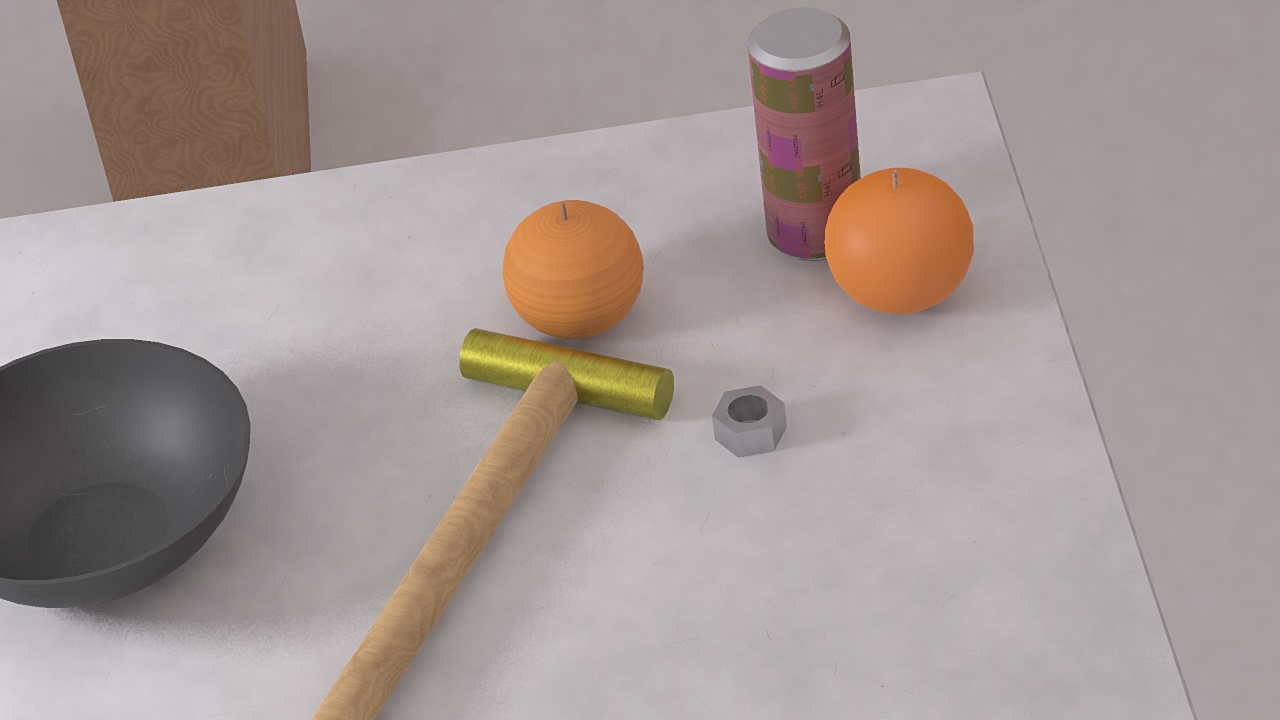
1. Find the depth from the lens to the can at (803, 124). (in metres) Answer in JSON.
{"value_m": 1.57}
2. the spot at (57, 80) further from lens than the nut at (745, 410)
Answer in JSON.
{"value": true}
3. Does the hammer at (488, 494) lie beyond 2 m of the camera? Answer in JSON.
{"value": false}
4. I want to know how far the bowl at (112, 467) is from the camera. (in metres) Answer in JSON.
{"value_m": 1.56}
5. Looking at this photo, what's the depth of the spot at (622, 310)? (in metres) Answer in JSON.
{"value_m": 1.58}
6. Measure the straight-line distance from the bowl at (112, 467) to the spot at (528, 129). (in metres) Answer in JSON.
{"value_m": 1.73}
